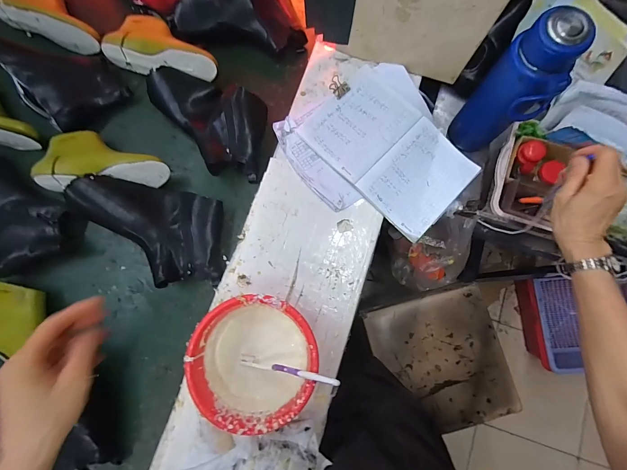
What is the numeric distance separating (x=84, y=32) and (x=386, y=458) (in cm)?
96.0

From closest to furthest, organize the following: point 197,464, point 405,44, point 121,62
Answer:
point 197,464, point 405,44, point 121,62

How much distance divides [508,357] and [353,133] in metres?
1.21

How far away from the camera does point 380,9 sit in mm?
494

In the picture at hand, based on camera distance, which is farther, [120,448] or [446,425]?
[446,425]

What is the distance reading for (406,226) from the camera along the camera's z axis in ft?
1.79

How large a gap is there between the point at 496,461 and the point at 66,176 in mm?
1626

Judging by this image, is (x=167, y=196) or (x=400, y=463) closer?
(x=400, y=463)

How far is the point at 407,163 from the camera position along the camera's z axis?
1.859ft

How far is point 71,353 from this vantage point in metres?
0.30

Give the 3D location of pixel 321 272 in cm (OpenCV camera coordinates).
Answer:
(1.4, 6.8, 53.5)

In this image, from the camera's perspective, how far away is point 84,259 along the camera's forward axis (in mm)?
576

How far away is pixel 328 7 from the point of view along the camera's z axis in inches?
20.35

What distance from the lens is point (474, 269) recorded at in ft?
3.89

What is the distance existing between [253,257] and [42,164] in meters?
0.43

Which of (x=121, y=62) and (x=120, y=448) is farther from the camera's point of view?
(x=121, y=62)

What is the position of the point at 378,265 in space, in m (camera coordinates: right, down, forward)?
(0.285, 0.135, 1.289)

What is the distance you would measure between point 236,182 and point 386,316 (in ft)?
1.47

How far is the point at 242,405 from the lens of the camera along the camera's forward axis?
19.18 inches

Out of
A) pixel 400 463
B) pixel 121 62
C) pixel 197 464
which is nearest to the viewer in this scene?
pixel 400 463

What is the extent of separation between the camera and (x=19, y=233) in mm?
539

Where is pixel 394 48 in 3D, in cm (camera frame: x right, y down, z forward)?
(15.4, -35.7, 56.1)

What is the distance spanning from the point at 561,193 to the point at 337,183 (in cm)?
33.8
